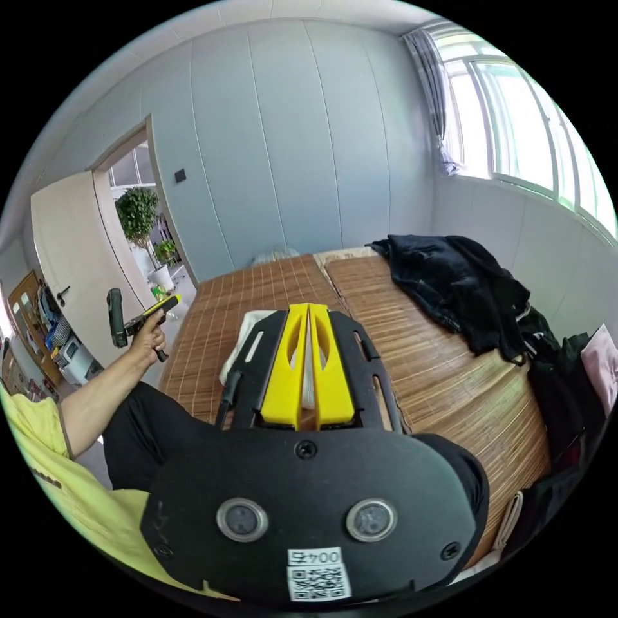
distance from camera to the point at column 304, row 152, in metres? 1.203
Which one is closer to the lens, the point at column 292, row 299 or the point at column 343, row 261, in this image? point at column 292, row 299
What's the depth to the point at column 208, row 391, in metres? 0.499
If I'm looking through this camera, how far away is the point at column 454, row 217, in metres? 1.428
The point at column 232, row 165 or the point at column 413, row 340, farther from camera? point at column 232, row 165
